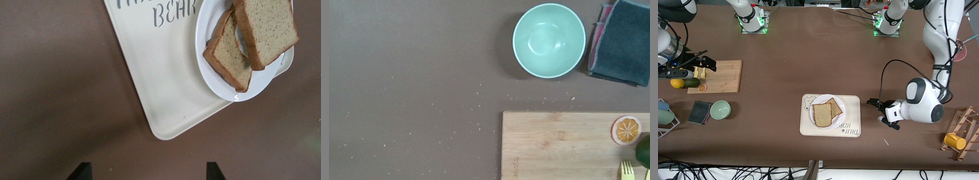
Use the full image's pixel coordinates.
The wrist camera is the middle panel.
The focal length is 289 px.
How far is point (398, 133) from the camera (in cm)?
54.1
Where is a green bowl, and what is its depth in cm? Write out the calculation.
Location: (550, 40)
Opposite edges: (549, 3), (549, 78)
Apparent size = 78 − 3 = 75 px
Real size ≈ 12.2 cm
Depth = focal length × real size / apparent size = 289 × 12.2 / 75 = 47.0 cm
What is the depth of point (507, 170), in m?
0.546
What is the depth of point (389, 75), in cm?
52.1
